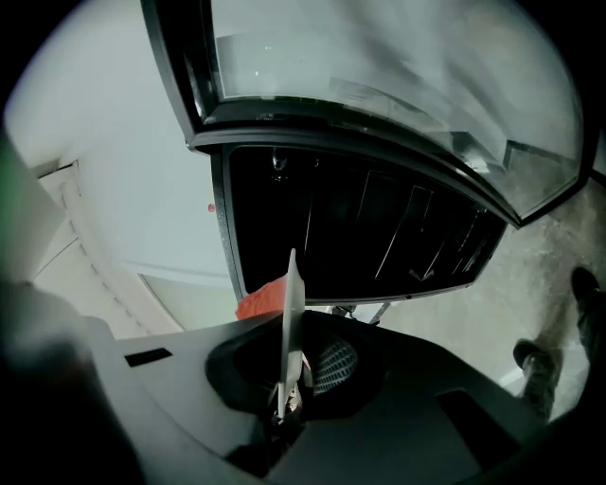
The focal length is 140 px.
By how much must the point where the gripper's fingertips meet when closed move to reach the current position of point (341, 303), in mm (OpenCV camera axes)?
(112, 117, 257)

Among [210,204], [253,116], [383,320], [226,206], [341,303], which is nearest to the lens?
[253,116]

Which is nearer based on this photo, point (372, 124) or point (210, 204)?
point (372, 124)

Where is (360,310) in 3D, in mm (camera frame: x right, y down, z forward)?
(496, 594, 1110)

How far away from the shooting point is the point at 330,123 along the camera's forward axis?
13.0 centimetres

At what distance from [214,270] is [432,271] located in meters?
1.09

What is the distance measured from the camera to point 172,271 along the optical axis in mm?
765

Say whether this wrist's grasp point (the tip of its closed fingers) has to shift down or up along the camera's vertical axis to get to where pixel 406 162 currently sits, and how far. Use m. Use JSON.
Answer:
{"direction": "up", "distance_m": 0.160}

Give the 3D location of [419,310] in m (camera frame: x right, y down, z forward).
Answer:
(0.863, 0.508, 0.818)

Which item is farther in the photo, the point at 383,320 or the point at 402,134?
the point at 383,320

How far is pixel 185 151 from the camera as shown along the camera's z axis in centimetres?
38.8

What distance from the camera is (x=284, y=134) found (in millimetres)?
138

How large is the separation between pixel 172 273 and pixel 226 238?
95.5 centimetres

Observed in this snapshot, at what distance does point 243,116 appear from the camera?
12.0 cm

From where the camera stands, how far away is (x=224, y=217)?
22.3 cm

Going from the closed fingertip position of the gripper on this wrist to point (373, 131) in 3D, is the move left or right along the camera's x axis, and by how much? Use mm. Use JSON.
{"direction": "right", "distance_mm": 89}

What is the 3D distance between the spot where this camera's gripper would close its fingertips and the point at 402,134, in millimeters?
228

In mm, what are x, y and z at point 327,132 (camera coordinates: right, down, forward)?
(28, -123, 137)

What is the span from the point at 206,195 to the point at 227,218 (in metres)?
0.41

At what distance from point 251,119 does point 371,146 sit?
0.14m

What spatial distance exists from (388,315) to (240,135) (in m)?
1.56

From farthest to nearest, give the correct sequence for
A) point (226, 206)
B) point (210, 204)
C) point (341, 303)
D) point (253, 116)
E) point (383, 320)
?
1. point (383, 320)
2. point (210, 204)
3. point (341, 303)
4. point (226, 206)
5. point (253, 116)

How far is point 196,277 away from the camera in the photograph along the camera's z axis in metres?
0.81

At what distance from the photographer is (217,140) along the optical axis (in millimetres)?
130

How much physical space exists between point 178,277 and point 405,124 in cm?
126.7

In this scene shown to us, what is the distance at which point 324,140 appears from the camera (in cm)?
14.3
